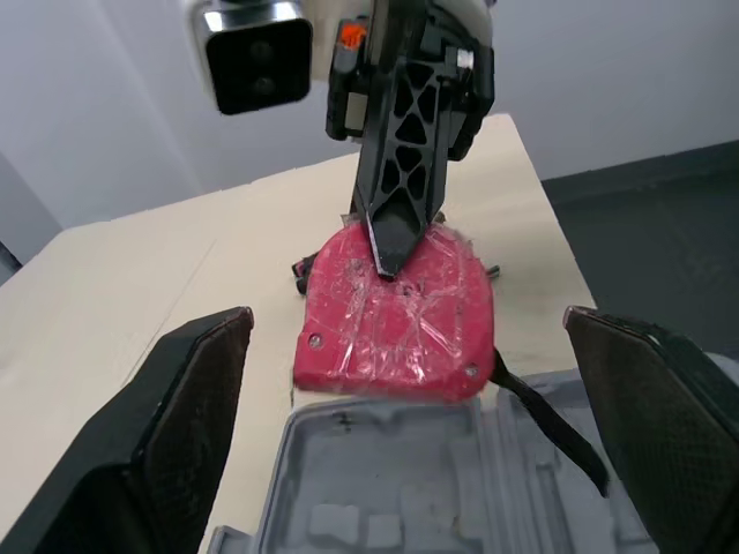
In three-dimensional space, how far apart are the spot at (x=404, y=38) and the tape measure at (x=394, y=317), in mm?
About 89 millimetres.
Distance of the spot at (x=470, y=106) from the lens, in mm?
About 163 millimetres.
How much distance separates the camera from the tape measure at (x=394, y=317), in mm?
About 121 millimetres.
